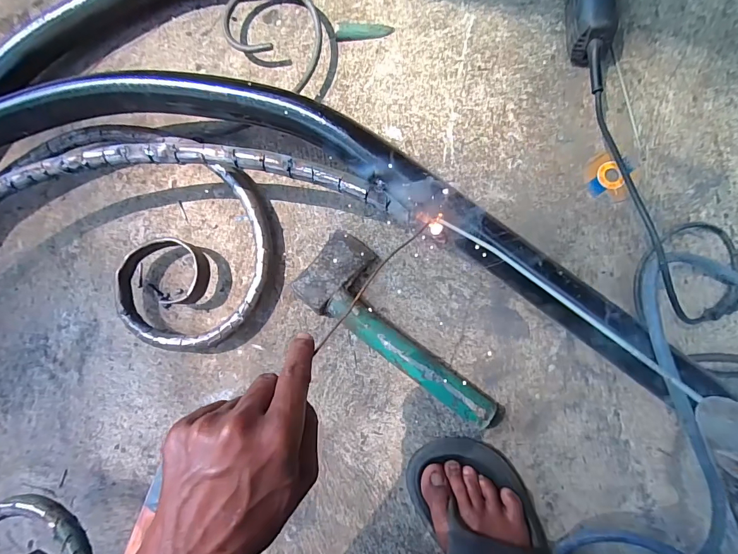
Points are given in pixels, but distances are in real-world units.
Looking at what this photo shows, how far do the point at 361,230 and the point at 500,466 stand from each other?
303 mm

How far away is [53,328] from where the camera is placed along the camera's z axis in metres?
0.516

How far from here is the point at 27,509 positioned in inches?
15.74

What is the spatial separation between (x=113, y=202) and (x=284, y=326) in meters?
0.287

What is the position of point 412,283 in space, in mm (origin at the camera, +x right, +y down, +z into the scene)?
(51, 7, 468)

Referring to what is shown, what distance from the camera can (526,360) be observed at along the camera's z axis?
0.446 metres

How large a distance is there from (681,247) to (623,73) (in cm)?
21.5

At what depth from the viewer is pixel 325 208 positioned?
49.0 centimetres

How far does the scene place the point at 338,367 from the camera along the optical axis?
0.468 m

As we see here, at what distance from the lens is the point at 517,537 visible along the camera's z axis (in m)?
0.390

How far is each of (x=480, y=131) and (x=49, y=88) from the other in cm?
47.9

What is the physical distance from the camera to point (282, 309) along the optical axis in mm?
482

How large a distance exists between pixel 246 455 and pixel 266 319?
0.286 m

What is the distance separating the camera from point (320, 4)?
1.701 ft

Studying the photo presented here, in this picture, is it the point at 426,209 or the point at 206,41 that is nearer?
the point at 426,209

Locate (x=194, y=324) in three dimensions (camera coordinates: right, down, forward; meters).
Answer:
(-0.218, 0.060, 0.492)

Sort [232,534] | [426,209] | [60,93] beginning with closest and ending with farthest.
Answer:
[232,534], [426,209], [60,93]

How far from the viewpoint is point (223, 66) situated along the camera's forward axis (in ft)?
1.724

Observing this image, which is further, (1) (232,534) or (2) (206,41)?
(2) (206,41)

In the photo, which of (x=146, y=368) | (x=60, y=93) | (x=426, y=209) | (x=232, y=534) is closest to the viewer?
(x=232, y=534)

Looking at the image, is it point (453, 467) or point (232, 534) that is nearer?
point (232, 534)

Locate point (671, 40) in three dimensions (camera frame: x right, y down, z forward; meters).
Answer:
(0.359, -0.280, 0.467)

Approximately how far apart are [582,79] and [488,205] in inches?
7.36
